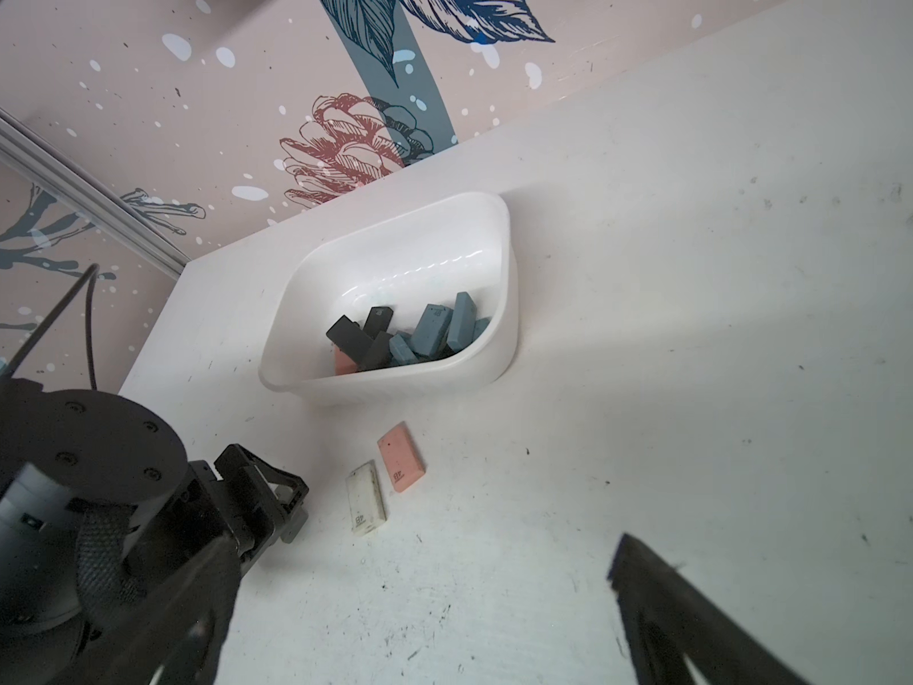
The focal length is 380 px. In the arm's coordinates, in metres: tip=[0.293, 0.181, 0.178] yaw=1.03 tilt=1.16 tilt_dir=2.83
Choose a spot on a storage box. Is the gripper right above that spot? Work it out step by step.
Storage box: at (507, 266)
Where the gripper would land: (563, 609)
Offset right in the image ≈ 0.013 m (measured in the arm's xy plane; from this camera angle, the point appears left of the landing spot)
Offset up in the image ≈ 0.185 m
Image right, in the arm's axes = (cos(yaw), sin(yaw)) = (cos(1.03), sin(1.03)) = (0.515, 0.857)
Image up, in the arm's axes = (-sin(yaw), cos(yaw)) = (-0.857, 0.515)
Move = offset right × image right + offset up × image up = 0.013 × (0.515, 0.857) + 0.185 × (-0.857, 0.515) = (-0.152, 0.106) m
New position = tip + move = (0.293, 0.181) + (-0.152, 0.106) = (0.141, 0.287) m
Distance to move = √((-0.152)² + 0.106²) = 0.185 m
Lined up (within 0.02 m)? 0.185 ≥ 0.02, so no
